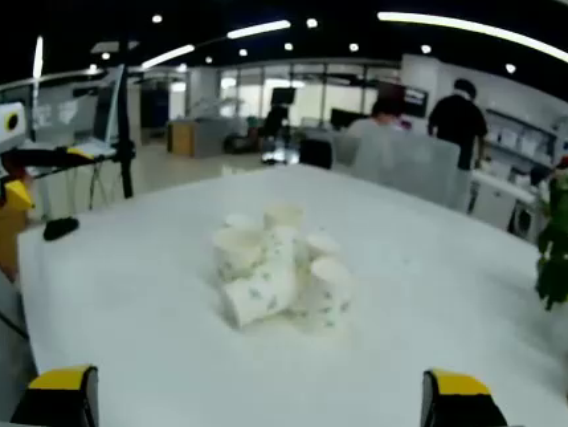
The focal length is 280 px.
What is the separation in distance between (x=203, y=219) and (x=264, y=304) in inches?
14.35

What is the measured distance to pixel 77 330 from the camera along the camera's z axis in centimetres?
26.4

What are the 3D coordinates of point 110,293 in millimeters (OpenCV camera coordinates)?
(-256, 113, 346)

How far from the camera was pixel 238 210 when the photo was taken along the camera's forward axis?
2.315 feet

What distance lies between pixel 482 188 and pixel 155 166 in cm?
473.2

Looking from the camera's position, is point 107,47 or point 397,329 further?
point 107,47

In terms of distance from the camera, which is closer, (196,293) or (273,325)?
(273,325)

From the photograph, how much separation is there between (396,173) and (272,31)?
5003 millimetres

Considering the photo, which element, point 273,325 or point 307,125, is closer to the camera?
point 273,325

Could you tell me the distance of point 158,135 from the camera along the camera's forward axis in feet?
17.56

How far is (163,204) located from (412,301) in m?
0.63

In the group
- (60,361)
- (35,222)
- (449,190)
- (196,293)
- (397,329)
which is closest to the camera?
(60,361)

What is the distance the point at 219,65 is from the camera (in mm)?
5438

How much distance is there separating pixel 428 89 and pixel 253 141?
3575mm

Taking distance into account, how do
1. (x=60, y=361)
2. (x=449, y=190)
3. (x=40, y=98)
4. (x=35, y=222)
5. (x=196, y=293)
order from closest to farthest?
(x=60, y=361) → (x=196, y=293) → (x=449, y=190) → (x=35, y=222) → (x=40, y=98)

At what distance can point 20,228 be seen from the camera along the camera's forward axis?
4.059 feet

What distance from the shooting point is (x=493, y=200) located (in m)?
2.11

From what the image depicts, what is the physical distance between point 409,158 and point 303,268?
89.7 cm

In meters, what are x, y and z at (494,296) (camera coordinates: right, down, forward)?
(0.430, 0.146, 0.431)

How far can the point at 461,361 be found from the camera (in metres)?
0.28

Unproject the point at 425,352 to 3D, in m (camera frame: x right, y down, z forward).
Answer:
(0.190, 0.171, 0.300)

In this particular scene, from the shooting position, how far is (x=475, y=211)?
2.24 meters

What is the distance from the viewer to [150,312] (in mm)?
326
